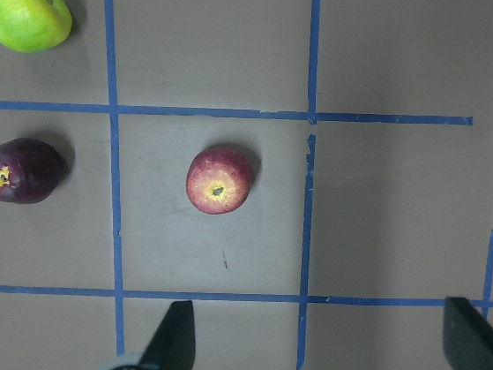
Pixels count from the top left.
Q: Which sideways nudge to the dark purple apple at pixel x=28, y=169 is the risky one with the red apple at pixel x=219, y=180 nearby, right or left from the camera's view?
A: Right.
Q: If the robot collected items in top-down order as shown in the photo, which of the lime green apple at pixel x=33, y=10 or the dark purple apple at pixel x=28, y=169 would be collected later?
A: The dark purple apple.
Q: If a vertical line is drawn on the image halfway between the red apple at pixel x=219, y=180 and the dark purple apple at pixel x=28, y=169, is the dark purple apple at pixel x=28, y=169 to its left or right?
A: Left.
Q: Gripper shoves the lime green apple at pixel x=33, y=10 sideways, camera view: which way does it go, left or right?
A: Left.
